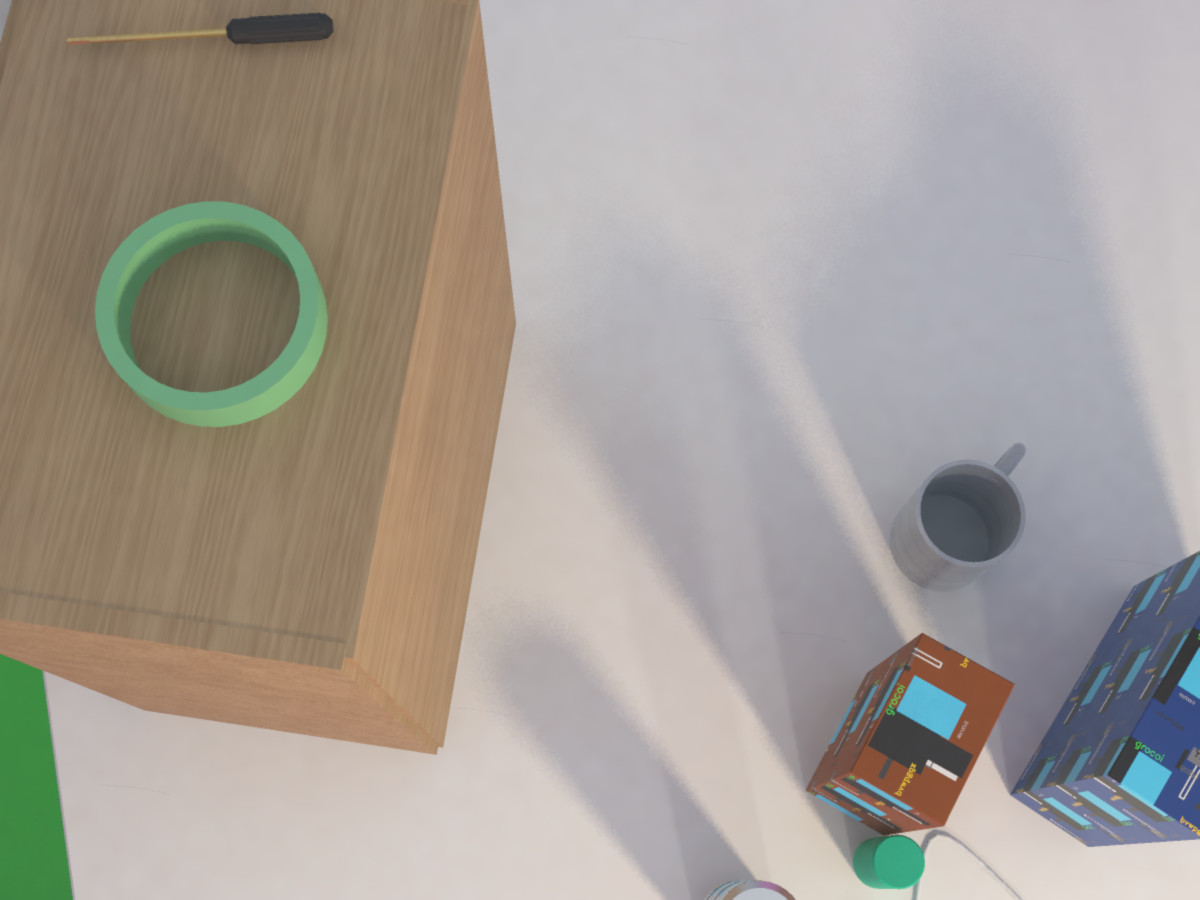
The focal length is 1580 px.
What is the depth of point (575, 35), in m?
1.193
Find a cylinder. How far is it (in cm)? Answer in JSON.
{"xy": [889, 862], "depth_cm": 96.5}
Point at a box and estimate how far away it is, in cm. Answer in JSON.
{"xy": [910, 738], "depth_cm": 87.9}
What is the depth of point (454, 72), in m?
0.702
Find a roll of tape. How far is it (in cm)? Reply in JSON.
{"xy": [174, 240], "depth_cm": 66.7}
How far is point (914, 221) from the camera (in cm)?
115.6
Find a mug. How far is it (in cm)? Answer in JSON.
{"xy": [959, 522], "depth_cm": 109.3}
